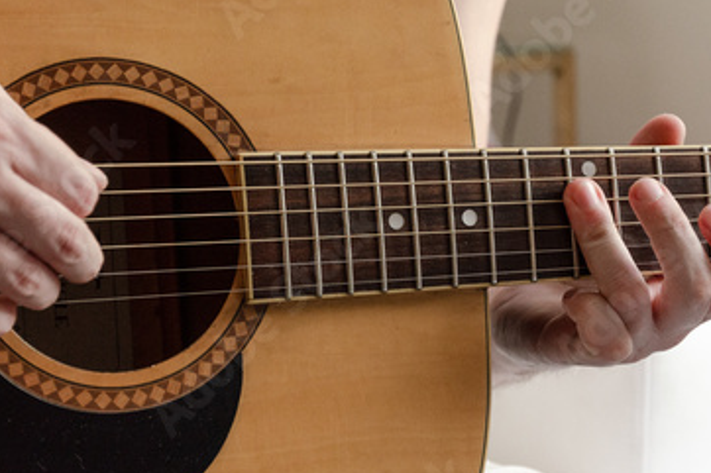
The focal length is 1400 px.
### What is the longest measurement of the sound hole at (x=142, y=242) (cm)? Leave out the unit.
9.9

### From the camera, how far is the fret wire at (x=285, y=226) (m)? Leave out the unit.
0.532

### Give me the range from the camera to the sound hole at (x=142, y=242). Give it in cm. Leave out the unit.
53.2

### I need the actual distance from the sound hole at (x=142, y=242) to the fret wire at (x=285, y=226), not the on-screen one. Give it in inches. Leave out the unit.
2.2

